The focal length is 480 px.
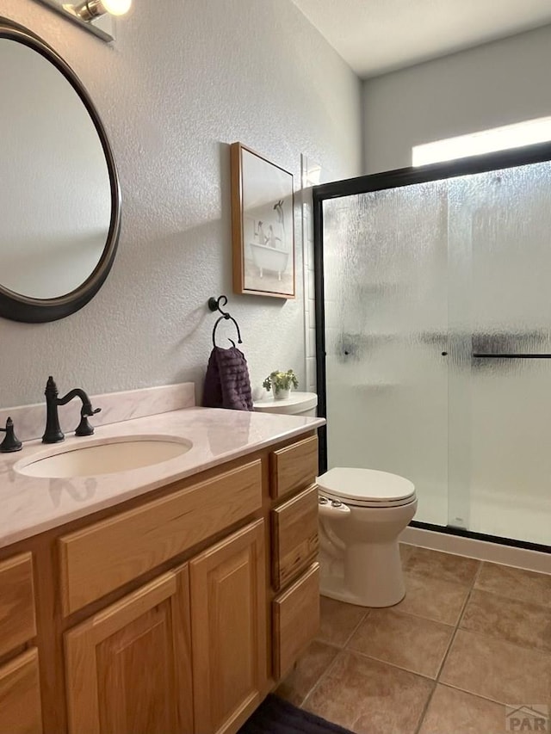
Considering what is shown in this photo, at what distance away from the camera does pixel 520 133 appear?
2.81 metres

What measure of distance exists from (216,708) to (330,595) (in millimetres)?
953

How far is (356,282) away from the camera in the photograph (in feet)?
8.68

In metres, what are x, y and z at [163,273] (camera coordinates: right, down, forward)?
(-0.38, -0.32, 1.65)

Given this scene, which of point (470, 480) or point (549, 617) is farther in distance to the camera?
point (470, 480)

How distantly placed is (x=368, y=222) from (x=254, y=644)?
6.88 feet

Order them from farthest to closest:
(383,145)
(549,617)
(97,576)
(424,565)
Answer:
(383,145), (424,565), (549,617), (97,576)

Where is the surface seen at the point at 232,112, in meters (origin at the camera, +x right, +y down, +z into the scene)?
(-0.18, -1.04, 1.97)

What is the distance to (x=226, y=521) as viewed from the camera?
110 centimetres

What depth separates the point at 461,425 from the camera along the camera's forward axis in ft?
7.94

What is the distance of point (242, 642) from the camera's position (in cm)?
116

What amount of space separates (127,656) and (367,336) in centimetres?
203

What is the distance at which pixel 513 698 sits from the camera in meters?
1.39

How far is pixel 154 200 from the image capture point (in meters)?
1.61

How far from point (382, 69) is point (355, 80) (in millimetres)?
176

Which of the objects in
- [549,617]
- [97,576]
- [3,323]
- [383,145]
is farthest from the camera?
[383,145]

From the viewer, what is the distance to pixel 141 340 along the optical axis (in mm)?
1578

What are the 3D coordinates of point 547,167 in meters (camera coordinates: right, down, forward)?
(1.20, -0.88, 2.13)

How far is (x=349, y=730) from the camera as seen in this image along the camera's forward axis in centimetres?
130

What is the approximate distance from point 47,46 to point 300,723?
1.93 metres

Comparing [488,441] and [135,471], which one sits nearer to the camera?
[135,471]

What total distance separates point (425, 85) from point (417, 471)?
232cm

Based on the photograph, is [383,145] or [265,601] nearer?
[265,601]
